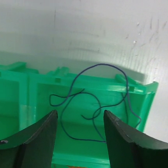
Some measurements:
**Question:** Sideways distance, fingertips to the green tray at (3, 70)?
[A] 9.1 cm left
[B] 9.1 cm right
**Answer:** [A] 9.1 cm left

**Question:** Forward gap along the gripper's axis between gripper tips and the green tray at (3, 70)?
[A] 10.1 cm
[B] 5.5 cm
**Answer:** [B] 5.5 cm

